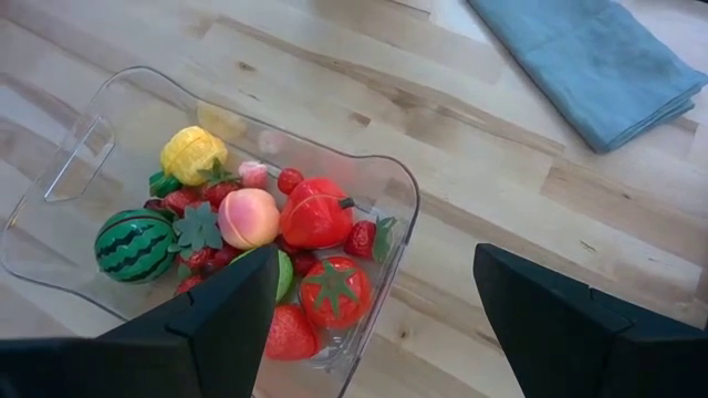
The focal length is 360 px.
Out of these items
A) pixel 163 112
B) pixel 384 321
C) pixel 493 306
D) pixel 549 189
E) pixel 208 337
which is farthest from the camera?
pixel 163 112

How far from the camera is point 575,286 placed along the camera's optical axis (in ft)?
0.253

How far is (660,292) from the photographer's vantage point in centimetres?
29.5

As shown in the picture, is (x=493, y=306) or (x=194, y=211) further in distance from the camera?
(x=194, y=211)

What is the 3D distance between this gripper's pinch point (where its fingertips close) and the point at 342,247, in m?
0.201

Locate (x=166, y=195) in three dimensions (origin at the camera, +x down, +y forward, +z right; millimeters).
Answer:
(-3, 332, -172)

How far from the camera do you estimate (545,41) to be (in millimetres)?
363

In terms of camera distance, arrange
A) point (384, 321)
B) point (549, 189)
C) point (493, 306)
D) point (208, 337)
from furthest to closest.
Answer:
1. point (549, 189)
2. point (384, 321)
3. point (493, 306)
4. point (208, 337)

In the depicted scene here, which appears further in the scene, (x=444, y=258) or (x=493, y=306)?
(x=444, y=258)

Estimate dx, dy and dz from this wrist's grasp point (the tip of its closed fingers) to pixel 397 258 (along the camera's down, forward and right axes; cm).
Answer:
(3.5, 21.3, 3.0)

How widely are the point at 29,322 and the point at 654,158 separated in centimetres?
59.6

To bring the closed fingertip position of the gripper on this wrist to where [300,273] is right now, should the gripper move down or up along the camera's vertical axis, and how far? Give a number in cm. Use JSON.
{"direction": "down", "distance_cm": 4.5}

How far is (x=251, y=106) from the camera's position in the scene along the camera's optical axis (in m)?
0.380

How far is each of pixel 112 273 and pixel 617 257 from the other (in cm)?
41.8

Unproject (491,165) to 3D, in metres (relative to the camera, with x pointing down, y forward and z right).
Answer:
(-0.031, 0.339, 0.131)

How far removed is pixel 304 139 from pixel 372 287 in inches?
6.25

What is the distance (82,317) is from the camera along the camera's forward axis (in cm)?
32.8

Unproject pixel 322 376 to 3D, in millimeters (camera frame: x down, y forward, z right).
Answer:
(147, 298, -25)

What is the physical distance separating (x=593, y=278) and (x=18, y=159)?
58.0 cm

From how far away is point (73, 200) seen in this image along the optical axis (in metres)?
0.365

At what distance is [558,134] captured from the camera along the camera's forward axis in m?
0.343

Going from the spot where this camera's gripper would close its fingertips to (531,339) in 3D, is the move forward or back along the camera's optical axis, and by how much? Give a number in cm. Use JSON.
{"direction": "back", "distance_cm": 2.8}

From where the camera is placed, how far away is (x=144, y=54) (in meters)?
0.412

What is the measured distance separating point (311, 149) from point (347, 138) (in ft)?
0.124

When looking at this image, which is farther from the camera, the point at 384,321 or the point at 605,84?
the point at 605,84

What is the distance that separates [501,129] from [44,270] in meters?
0.462

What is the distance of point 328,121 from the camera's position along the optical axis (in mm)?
367
